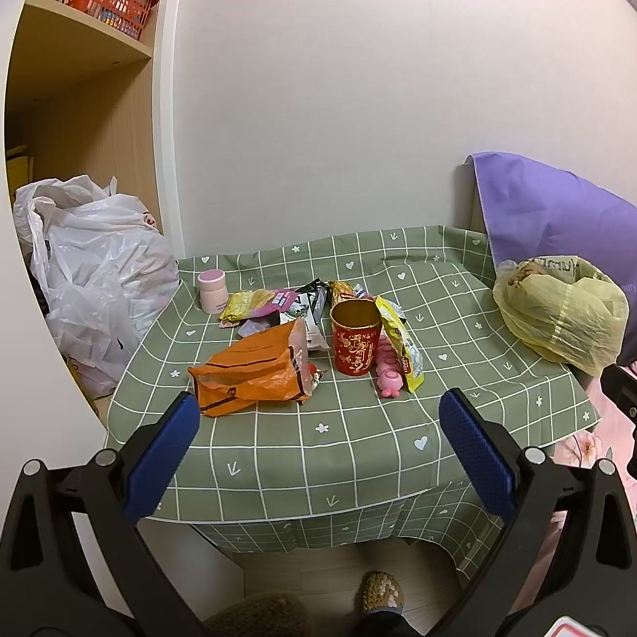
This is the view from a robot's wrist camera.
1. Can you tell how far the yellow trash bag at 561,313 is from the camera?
30.8 cm.
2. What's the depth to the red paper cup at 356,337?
34.2 cm.
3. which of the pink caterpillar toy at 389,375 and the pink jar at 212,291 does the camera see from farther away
The pink jar.
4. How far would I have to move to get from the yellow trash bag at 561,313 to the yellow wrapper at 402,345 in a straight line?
23.6 cm.
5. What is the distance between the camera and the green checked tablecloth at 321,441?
29.3 cm.
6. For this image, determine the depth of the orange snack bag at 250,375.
29.0 cm.
